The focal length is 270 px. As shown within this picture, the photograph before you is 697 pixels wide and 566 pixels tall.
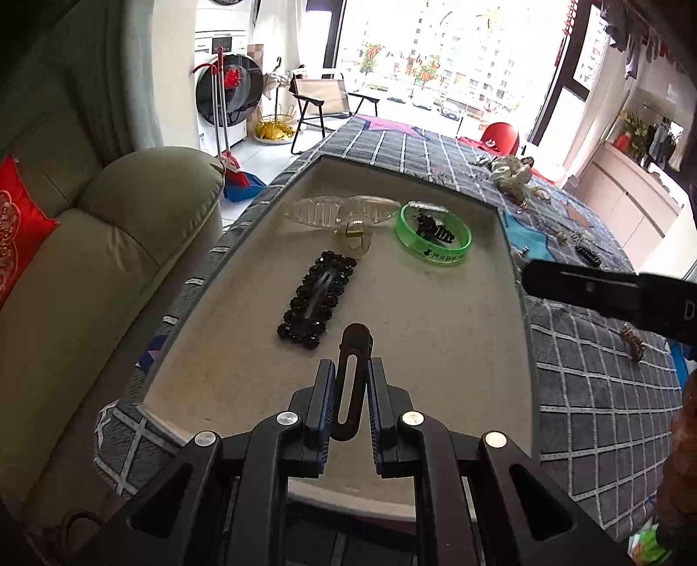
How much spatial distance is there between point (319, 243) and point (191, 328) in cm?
12.5

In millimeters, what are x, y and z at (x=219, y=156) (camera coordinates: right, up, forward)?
(-613, 658, 1017)

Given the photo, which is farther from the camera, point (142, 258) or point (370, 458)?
point (142, 258)

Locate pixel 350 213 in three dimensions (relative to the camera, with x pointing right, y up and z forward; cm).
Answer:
(0.0, 6.8, 21.1)

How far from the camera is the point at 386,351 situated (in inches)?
6.61

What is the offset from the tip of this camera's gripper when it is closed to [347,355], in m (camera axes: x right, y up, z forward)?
(-0.002, 0.007, 0.001)

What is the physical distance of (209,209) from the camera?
42.1cm

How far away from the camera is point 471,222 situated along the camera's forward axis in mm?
268

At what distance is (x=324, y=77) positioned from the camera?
1.296 metres

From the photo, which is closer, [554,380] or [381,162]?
[554,380]

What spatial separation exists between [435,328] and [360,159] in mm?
282

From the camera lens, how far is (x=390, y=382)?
6.11 inches

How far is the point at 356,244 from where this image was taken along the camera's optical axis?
8.15 inches

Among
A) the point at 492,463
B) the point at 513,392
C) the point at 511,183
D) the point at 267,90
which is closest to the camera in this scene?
the point at 492,463

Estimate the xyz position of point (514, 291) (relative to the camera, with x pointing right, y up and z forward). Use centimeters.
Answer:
(13.1, 0.6, 18.8)

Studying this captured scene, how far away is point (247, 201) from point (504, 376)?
128.4cm

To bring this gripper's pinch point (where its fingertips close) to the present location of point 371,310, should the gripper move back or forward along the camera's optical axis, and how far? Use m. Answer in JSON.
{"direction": "forward", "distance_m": 0.055}

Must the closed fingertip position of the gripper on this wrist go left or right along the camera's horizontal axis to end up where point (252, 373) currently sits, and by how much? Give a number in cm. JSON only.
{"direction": "left", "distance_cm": 5.7}

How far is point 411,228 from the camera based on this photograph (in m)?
0.242

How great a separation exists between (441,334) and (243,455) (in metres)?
0.152

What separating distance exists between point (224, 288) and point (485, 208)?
0.267 meters

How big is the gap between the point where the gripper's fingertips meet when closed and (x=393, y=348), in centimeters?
4.8

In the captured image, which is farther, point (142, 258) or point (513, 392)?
point (142, 258)

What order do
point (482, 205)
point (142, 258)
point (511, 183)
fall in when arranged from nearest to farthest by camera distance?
point (482, 205), point (142, 258), point (511, 183)

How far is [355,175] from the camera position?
27.1cm

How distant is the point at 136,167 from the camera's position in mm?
373

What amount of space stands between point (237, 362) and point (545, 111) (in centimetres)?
248.4
